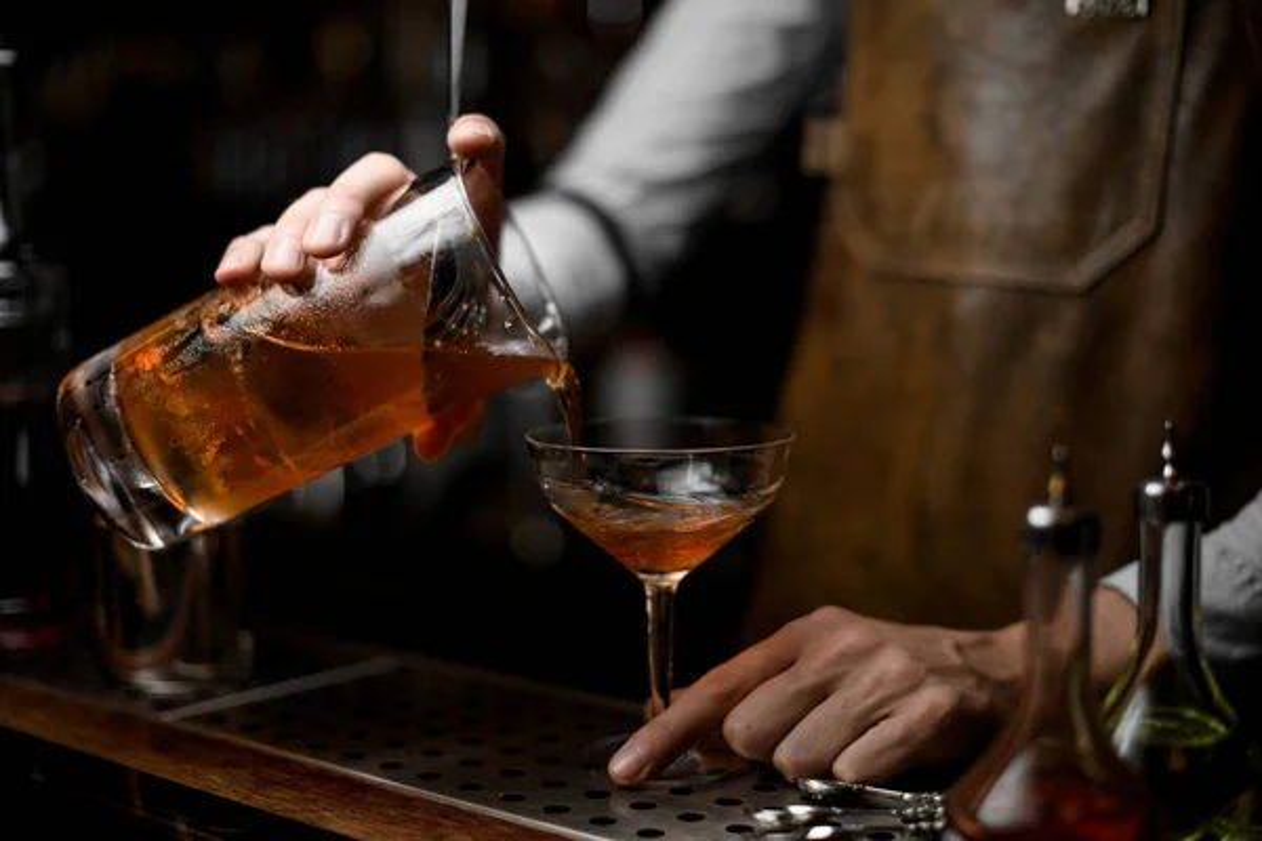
How far back from the lens is the cocktail coupe glass at (x=661, y=524)? [centimetres] No need to be exact. Roughly 91 cm
Quick one: the glass pitcher or the cocktail coupe glass at (x=661, y=524), which is bigger? The glass pitcher
Estimate how far from the lens the glass pitcher is. [centimetres] No need to be exact. Roughly 91 cm
How far from the cocktail coupe glass at (x=661, y=524) is the glass pitcher at (x=306, y=368)? [centimetres] No need to be exact. Roughly 14 cm
